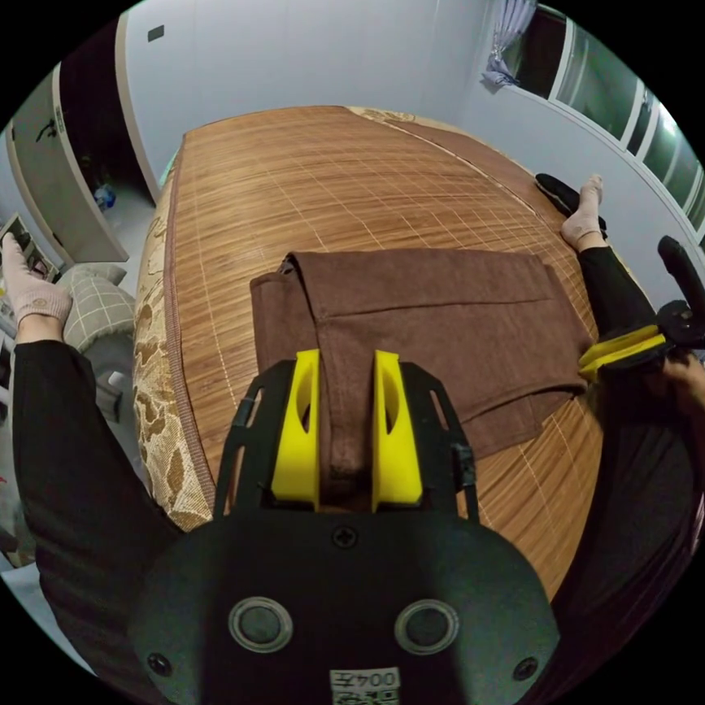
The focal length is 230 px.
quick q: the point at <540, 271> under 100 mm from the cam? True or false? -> False
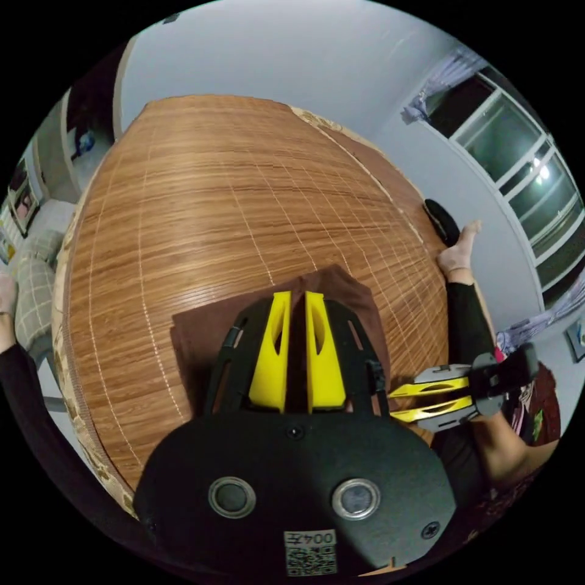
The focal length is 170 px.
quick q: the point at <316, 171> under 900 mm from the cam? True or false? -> True
